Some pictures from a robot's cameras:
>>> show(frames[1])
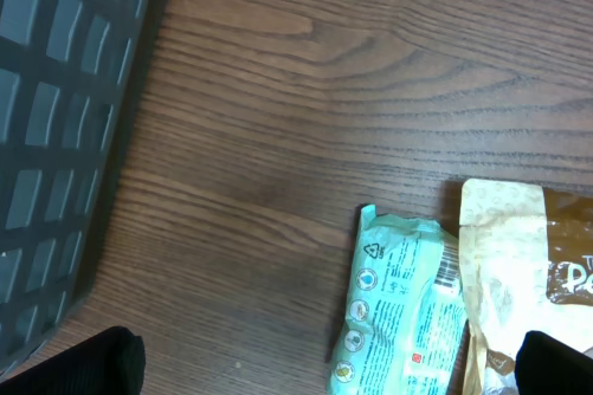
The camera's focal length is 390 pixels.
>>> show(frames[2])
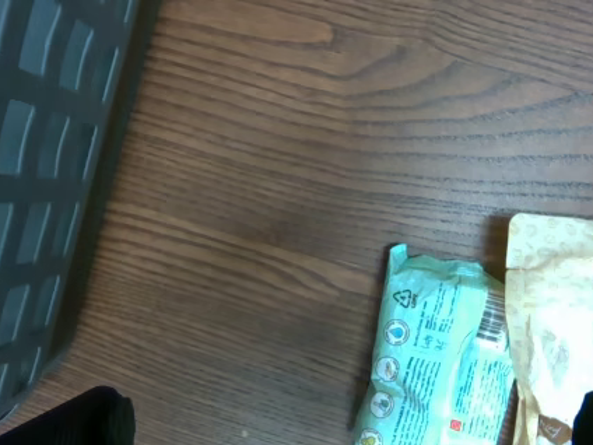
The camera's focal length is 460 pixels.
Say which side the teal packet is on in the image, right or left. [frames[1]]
Right
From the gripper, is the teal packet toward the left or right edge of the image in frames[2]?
Right
